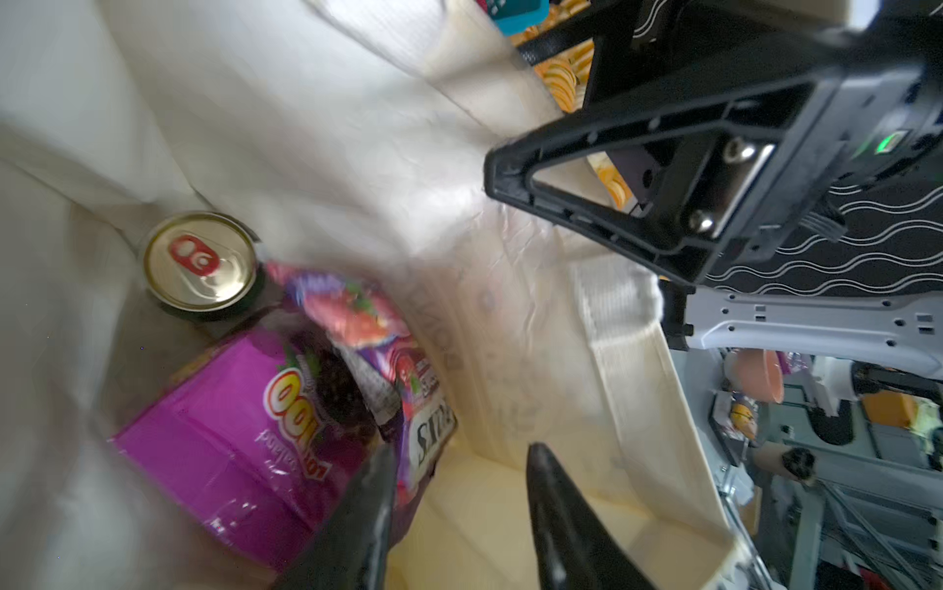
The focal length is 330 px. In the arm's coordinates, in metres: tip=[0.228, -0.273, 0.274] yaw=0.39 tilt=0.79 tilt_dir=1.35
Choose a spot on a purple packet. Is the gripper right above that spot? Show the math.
Purple packet: pixel (229, 424)
Where the gripper would land: (340, 386)
Error right in the image: about -0.062 m
Error up in the image: about -0.007 m
Image right, in the arm's axes = (cos(yaw), sin(yaw)) = (cos(0.39), sin(0.39)) = (0.925, 0.380)
Image up, in the arm's axes = (-sin(yaw), cos(yaw)) = (-0.380, 0.925)
Move = error right * image right + error up * image up = -0.062 * (0.925, 0.380) + (-0.007) * (-0.380, 0.925) = (-0.055, -0.030) m
Target = tip + move = (0.228, -0.273) + (-0.055, -0.030) = (0.173, -0.303) m
Distance to move = sqrt((-0.055)^2 + (-0.030)^2) = 0.063 m
Lined up (within 0.02 m)? 0.063 >= 0.02, so no
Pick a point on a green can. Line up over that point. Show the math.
Green can: pixel (200, 264)
Where the gripper would land: (340, 386)
Error right in the image: about -0.086 m
Error up in the image: about 0.073 m
Image right, in the arm's axes = (cos(yaw), sin(yaw)) = (cos(0.39), sin(0.39)) = (0.925, 0.380)
Image up, in the arm's axes = (-sin(yaw), cos(yaw)) = (-0.380, 0.925)
Move = error right * image right + error up * image up = -0.086 * (0.925, 0.380) + 0.073 * (-0.380, 0.925) = (-0.107, 0.035) m
Target = tip + move = (0.228, -0.273) + (-0.107, 0.035) = (0.121, -0.238) m
Distance to move = sqrt((-0.107)^2 + 0.035^2) = 0.113 m
Lined up to begin with (within 0.02 m)? 0.113 >= 0.02, so no
